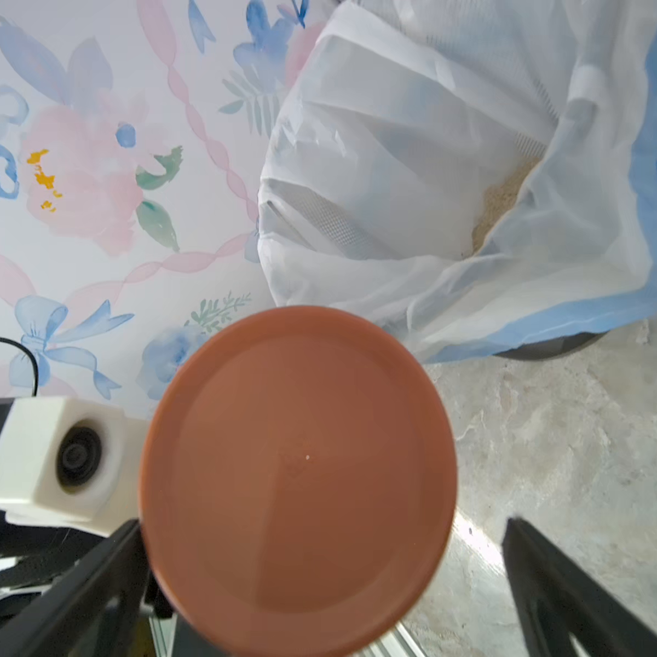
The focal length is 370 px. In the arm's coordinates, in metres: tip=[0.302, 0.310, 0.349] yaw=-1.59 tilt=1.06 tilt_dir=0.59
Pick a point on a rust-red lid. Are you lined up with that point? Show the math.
Rust-red lid: at (298, 468)
Spot straight below the gripper: (612, 489)
Error right in the image: about 0.002 m
Error up in the image: about 0.016 m
Image right, in the arm's axes = (cos(yaw), sin(yaw)) = (cos(-1.59), sin(-1.59)) = (-0.019, -1.000)
Image up, in the arm's axes = (-sin(yaw), cos(yaw)) = (1.000, -0.019)
Move = error right * image right + error up * image up = 0.002 * (-0.019, -1.000) + 0.016 * (1.000, -0.019) = (0.016, -0.002) m
New position = tip + move = (0.302, 0.310) + (0.016, -0.002) = (0.318, 0.308) m
Length of the move = sqrt(0.016^2 + (-0.002)^2) = 0.016 m
Lined up (within 0.02 m)? 0.016 < 0.02, so yes
